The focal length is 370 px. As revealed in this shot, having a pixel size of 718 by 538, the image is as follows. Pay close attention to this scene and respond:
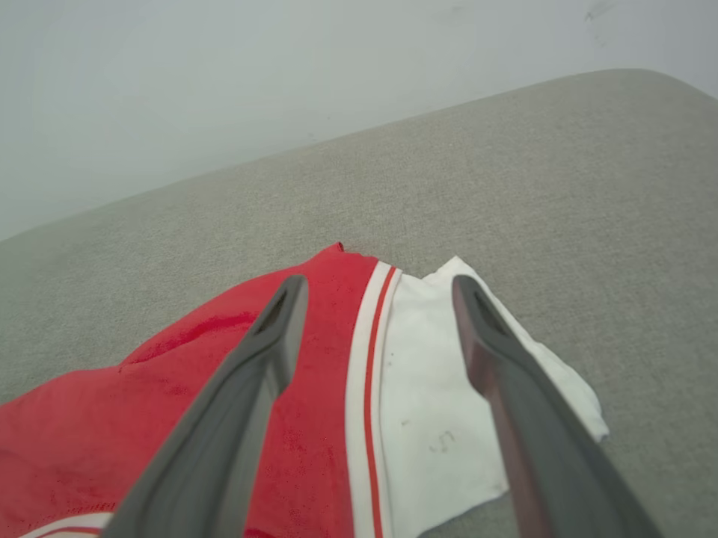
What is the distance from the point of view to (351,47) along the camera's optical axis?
546 millimetres

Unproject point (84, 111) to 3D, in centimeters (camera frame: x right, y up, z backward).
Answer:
(-46.0, 26.4, -61.5)

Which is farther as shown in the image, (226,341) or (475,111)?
(475,111)

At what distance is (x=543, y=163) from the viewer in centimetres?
30.3

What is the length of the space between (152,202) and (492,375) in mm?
507

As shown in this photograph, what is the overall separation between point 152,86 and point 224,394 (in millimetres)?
678

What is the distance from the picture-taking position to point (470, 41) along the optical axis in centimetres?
53.5

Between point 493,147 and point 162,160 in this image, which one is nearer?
point 493,147

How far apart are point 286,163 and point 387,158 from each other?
13.6 centimetres

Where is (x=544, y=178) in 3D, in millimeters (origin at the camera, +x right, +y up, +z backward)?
(151, 74, -289)

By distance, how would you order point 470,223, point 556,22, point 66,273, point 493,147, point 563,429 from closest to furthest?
point 563,429 → point 470,223 → point 493,147 → point 66,273 → point 556,22

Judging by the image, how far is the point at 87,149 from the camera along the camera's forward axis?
0.663m

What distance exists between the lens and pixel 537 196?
27.8cm

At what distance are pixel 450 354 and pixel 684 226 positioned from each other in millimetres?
183

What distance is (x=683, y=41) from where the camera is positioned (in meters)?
0.519

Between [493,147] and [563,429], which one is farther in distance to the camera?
[493,147]

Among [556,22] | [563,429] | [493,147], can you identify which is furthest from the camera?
[556,22]

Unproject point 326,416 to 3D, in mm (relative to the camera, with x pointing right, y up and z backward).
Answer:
(-17, -76, -189)

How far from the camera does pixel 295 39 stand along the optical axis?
0.541m

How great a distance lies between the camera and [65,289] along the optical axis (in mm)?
377

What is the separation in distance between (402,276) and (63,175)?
0.766 metres

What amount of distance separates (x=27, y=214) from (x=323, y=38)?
710 millimetres

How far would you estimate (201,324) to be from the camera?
23.7 centimetres
